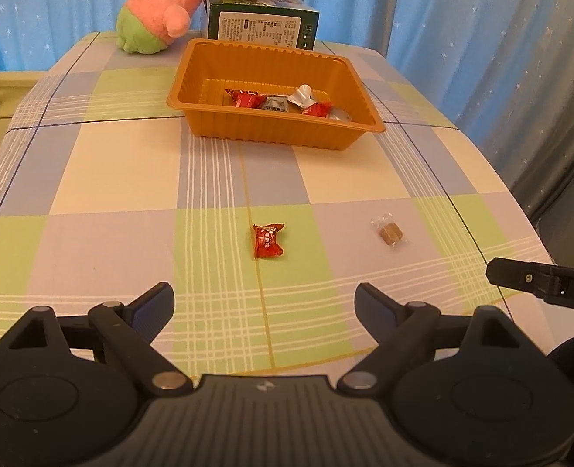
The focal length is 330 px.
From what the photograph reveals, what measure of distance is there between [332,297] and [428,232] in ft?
0.539

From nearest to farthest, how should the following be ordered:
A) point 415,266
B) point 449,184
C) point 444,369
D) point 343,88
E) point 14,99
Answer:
point 444,369 → point 415,266 → point 449,184 → point 343,88 → point 14,99

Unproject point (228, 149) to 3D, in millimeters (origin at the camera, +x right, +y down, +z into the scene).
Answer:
(-73, -107, 398)

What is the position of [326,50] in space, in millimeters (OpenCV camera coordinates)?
(104, -443, 705)

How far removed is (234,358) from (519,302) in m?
0.348

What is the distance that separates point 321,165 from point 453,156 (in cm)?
26.7

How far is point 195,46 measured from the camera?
43.1 centimetres

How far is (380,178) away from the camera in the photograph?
422mm

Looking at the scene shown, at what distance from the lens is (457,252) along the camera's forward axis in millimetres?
365

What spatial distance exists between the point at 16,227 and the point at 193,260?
8.09 inches

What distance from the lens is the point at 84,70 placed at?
46.5 centimetres

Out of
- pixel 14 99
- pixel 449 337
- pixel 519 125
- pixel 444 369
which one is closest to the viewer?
pixel 444 369

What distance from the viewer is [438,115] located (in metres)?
0.592

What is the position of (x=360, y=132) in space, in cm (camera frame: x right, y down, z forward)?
(9.5, -12.8, 39.9)

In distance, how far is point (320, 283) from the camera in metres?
0.305

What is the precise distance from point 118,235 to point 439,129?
1.852 feet

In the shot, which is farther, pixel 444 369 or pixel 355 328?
pixel 355 328

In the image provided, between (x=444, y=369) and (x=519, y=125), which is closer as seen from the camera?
(x=444, y=369)

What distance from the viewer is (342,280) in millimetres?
312

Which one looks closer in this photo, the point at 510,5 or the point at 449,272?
the point at 449,272

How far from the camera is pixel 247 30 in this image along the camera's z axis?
495 millimetres

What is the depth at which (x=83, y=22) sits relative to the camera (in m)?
0.741

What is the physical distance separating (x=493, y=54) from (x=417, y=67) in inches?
11.35
